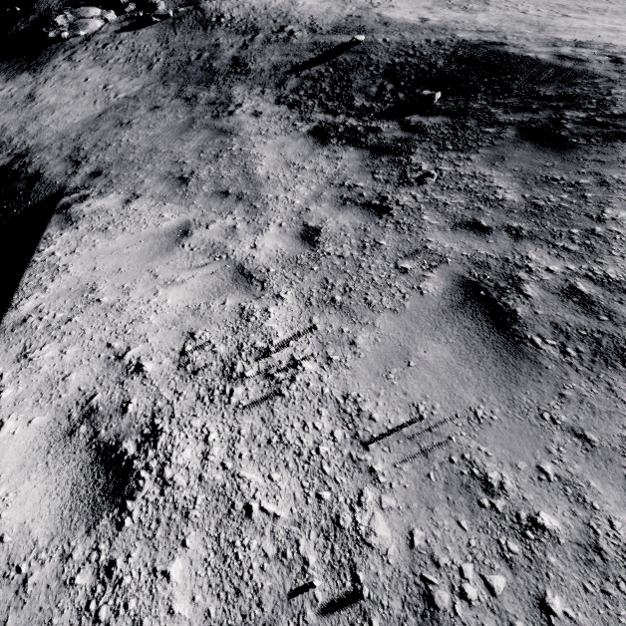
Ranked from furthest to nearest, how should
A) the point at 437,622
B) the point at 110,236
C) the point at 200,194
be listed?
the point at 200,194 → the point at 110,236 → the point at 437,622

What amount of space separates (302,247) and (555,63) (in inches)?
307

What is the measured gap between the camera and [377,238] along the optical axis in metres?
3.95

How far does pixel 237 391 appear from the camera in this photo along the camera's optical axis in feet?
8.14

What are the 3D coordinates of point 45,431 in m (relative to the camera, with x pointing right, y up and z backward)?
(-1.89, -0.84, -2.25)

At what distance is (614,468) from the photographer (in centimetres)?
180

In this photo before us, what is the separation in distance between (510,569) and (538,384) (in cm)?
117

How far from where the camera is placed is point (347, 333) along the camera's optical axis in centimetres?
288

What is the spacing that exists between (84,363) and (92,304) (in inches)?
37.2

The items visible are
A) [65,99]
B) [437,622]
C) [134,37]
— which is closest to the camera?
[437,622]

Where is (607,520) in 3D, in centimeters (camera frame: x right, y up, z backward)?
(151, -106, -164)

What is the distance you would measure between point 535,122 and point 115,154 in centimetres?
934

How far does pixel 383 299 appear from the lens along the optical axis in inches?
123

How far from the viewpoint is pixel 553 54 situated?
7491 mm

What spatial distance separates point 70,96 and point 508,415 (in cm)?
1627

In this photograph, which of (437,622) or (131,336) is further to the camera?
(131,336)

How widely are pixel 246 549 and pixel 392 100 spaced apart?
9587mm

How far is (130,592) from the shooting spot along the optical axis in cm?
159

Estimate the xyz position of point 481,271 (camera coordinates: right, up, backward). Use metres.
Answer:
(1.68, 0.41, -3.18)

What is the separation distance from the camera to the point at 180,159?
23.2 feet

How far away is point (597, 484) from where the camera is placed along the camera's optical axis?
5.76 ft

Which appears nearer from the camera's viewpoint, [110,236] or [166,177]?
[110,236]
